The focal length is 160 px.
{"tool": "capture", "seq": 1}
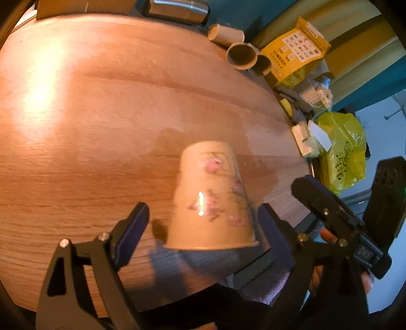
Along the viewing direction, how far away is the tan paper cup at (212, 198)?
approximately 4.0 in
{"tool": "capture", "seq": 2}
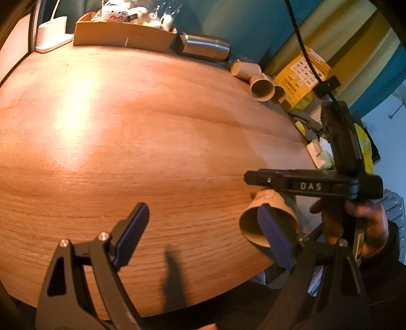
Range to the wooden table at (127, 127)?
approximately 6.8 in
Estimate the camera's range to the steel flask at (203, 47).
approximately 13.4 in
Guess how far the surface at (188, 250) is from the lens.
approximately 5.6 in
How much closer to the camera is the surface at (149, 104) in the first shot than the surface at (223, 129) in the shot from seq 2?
4.1 in
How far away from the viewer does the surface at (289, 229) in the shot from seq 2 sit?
approximately 3.1 in
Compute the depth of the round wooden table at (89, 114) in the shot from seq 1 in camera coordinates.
approximately 4.6 in
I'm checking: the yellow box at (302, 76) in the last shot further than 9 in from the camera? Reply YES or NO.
YES
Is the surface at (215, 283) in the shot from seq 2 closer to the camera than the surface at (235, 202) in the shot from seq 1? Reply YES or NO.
NO
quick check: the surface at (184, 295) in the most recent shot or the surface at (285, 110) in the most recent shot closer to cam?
the surface at (184, 295) in the most recent shot
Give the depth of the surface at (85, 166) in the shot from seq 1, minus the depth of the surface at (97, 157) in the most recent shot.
-1.4 in
